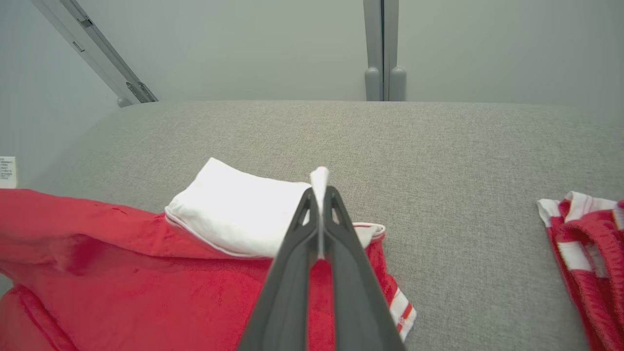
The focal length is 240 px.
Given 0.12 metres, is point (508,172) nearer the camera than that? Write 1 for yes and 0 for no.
0
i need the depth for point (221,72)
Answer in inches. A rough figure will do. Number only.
32
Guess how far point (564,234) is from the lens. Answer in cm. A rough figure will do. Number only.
16
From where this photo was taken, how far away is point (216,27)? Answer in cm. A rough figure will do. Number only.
68
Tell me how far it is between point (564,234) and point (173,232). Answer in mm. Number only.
286
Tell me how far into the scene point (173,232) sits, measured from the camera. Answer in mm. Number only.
184
